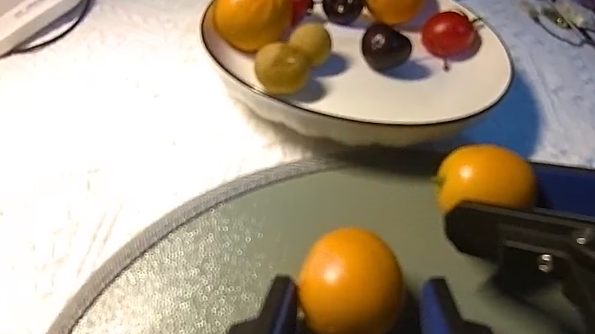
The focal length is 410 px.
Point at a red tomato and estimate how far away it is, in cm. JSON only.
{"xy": [448, 34], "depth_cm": 23.9}
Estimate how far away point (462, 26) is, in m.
0.238
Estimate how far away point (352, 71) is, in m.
0.226
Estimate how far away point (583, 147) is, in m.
0.232
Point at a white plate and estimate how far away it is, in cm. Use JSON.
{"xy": [421, 101], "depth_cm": 22.0}
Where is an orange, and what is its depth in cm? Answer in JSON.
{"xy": [351, 295], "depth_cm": 11.1}
